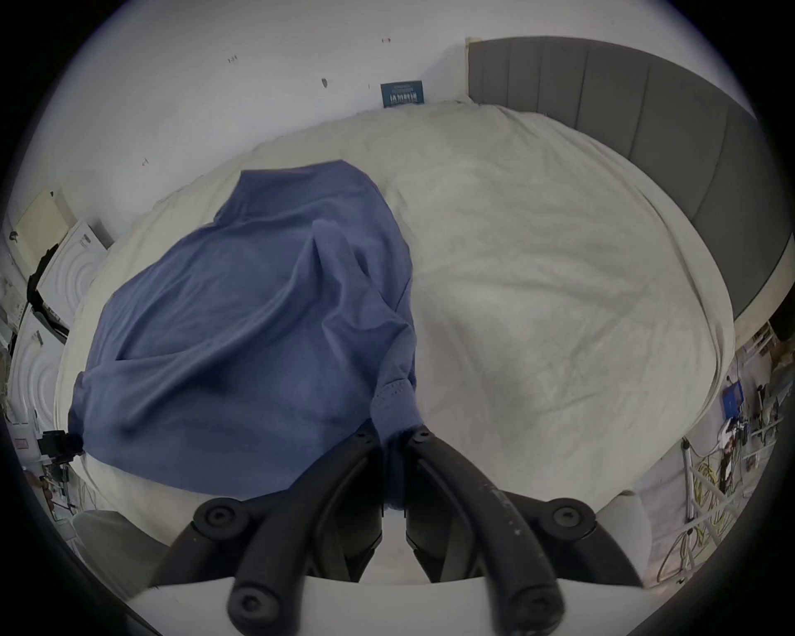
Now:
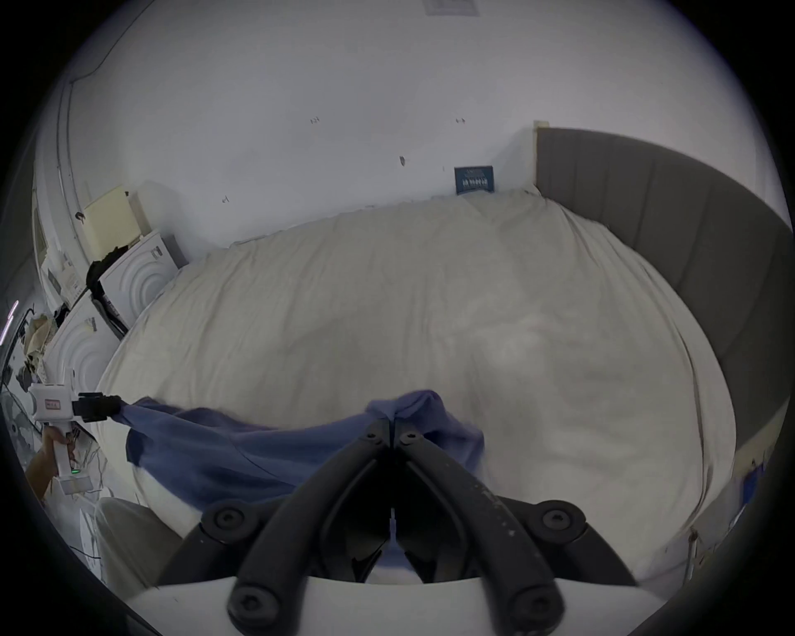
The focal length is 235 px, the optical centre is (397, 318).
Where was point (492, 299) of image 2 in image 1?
[415, 154]
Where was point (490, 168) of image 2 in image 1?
[418, 82]
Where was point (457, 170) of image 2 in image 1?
[384, 86]
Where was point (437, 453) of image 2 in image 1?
on the gripper
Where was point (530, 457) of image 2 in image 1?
[494, 285]
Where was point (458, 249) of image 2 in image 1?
[379, 132]
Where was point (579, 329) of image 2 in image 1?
[524, 172]
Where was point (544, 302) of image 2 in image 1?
[477, 153]
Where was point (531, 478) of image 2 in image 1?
[505, 314]
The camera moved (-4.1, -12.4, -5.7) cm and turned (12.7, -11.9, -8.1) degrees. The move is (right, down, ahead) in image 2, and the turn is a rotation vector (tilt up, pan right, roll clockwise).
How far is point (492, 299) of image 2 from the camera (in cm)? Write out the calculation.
Same point in image 1: (415, 154)
Lens distortion: too large to triangulate
Depth by eye ≈ 36.7 cm
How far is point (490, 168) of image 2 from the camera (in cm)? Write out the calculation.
Same point in image 1: (418, 82)
Lens distortion: too large to triangulate
Depth by eye ≈ 87.0 cm
